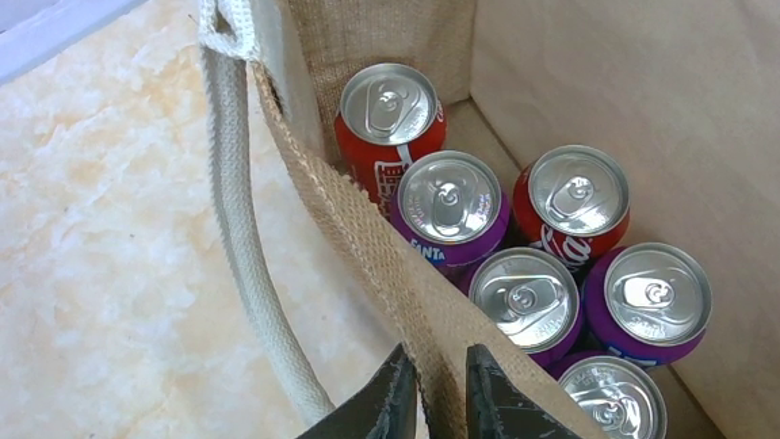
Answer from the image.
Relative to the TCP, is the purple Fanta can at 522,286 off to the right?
Yes.
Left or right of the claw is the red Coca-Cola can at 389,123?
Left.
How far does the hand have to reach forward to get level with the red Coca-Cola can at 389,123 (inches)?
Roughly 6.9 in.
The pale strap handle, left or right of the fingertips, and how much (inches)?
Left by 2.1 in.
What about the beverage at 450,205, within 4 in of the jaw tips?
No.
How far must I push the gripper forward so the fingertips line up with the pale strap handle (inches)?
Roughly 2.3 in.
